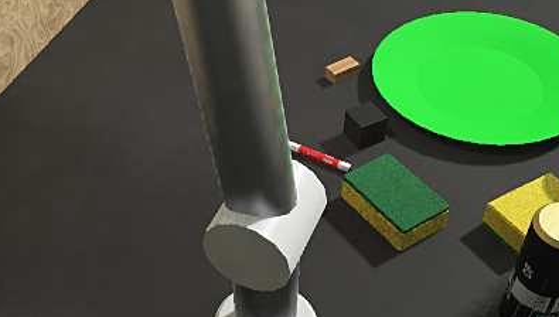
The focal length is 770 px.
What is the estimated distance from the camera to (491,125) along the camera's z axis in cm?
92.6

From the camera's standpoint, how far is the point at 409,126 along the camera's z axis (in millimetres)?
932

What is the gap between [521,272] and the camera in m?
0.677

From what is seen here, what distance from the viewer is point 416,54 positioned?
1021mm

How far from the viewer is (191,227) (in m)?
0.812

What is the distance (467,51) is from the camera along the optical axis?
3.387 ft

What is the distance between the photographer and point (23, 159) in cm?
88.4

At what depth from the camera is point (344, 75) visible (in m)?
0.990

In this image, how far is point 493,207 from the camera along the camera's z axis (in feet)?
2.609
